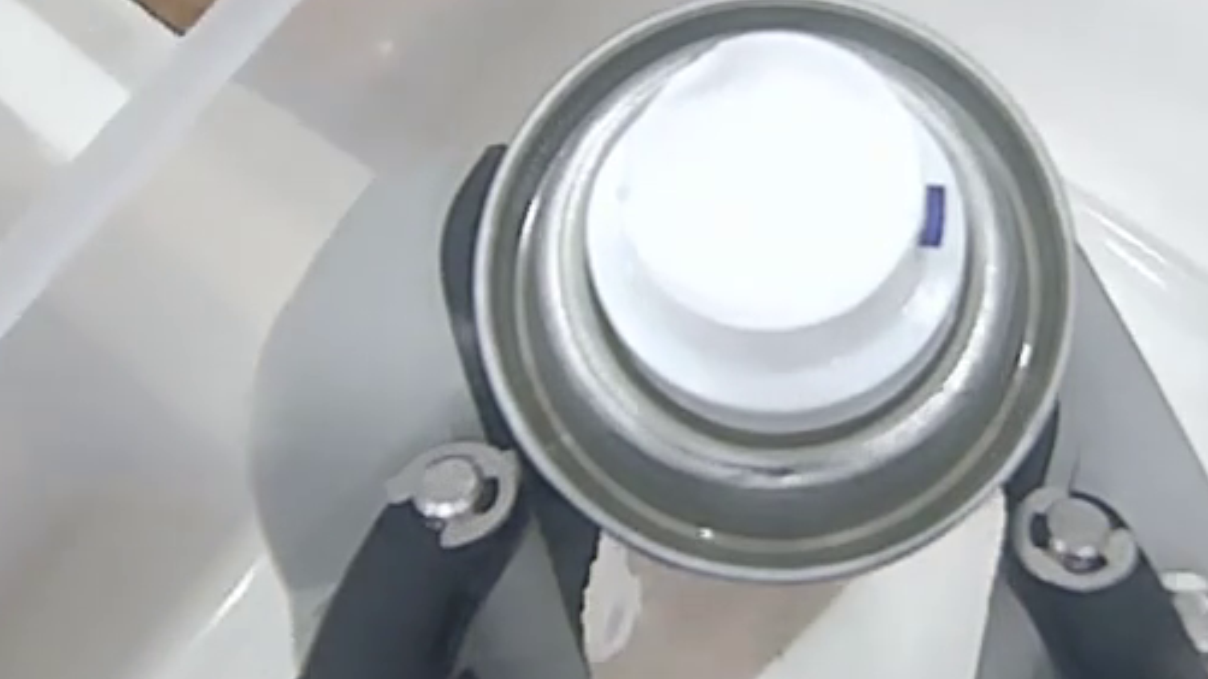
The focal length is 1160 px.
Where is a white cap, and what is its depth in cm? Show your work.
Pixel: (776, 213)
Opposite edges: (644, 103), (913, 372)
Size in the image = sqrt((913 - 644)^2 + (372 - 103)^2) = 380 px
True size ≈ 2.9 cm
Distance = focal length * true size / size in the image = 1160 * 2.9 / 380 = 8.9 cm
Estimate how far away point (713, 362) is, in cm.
8.8
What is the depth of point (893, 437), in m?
0.092
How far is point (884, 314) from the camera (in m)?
0.088
